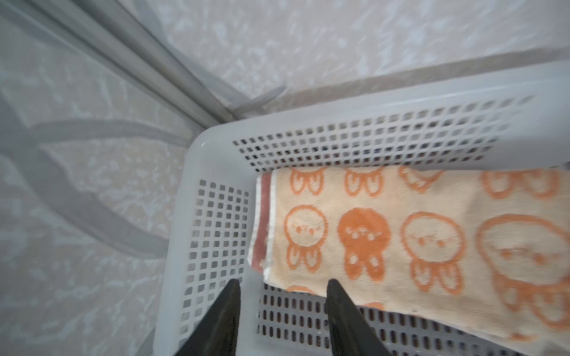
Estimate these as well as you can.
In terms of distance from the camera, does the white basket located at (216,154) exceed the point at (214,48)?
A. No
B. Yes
B
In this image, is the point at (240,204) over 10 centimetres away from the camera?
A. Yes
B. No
A
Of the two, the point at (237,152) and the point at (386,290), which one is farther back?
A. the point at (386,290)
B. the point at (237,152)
B
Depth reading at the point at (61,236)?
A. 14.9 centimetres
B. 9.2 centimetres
A
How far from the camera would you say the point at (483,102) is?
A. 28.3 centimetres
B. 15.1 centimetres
B
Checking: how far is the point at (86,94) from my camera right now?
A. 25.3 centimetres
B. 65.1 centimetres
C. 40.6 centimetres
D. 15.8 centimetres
D
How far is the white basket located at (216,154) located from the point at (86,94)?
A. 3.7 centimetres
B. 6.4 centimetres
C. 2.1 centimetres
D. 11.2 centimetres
D
